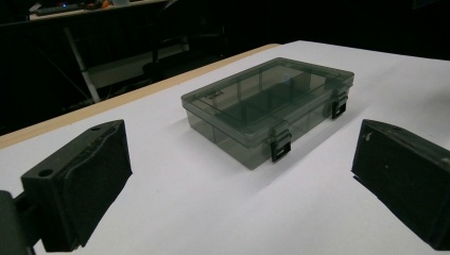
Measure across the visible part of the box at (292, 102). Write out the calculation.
Physical size ≈ 20.6 cm
Edge pixels: (206, 137), (352, 79)
Apparent size = √((352 - 206)² + (137 - 79)²) = 157 px
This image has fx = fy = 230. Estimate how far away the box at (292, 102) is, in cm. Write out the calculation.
Distance from the camera = focal length × physical size / apparent size = 230 × 20.6 / 157 = 30.2 cm
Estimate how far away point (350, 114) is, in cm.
31.6
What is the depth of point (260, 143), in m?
0.229
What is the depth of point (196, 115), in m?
0.283
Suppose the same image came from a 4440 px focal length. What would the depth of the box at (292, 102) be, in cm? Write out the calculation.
Distance from the camera = focal length × physical size / apparent size = 4440 × 20.6 / 157 = 582.6 cm
